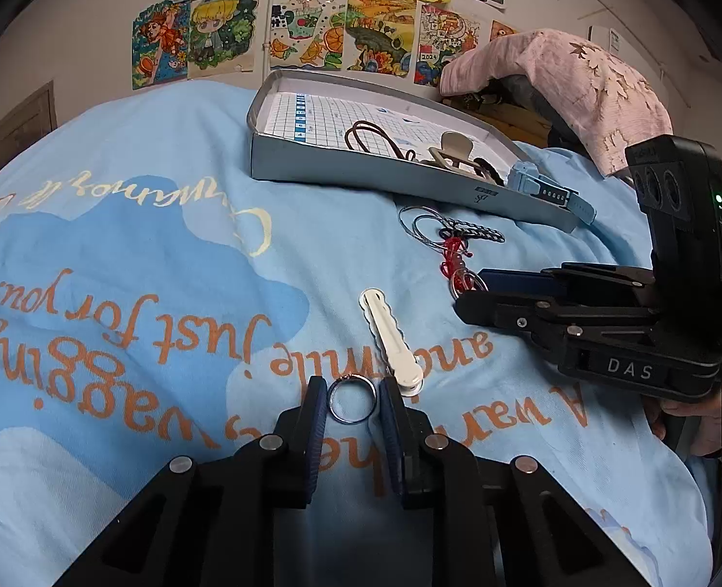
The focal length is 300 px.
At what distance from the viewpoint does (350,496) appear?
0.08 metres

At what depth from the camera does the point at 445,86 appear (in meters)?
0.85

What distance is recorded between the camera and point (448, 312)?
0.501 feet

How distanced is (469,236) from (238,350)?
0.18m

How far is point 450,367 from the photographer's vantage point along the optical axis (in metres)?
0.13

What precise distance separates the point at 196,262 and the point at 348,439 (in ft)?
0.33

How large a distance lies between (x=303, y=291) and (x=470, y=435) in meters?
0.10

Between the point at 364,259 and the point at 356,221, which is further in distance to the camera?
the point at 356,221

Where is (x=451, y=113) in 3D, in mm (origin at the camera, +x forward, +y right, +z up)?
(394, 143, 284)

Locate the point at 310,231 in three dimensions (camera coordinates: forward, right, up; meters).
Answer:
(0.168, -0.029, 0.035)

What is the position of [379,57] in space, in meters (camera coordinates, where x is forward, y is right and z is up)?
(0.854, 0.076, 0.881)

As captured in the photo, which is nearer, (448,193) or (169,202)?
(169,202)

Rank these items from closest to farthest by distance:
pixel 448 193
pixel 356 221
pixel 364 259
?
pixel 364 259 → pixel 356 221 → pixel 448 193

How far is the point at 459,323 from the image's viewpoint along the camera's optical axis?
0.15 metres

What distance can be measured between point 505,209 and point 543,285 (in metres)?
0.11

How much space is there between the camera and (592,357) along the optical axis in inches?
3.28

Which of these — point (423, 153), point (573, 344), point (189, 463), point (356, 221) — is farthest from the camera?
point (423, 153)

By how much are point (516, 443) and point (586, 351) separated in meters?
0.05

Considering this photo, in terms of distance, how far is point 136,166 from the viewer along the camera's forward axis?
149mm

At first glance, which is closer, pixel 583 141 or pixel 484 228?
pixel 484 228

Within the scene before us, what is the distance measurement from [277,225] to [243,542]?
0.15 metres

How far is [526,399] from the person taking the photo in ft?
0.39

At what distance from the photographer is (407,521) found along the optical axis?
0.258 feet
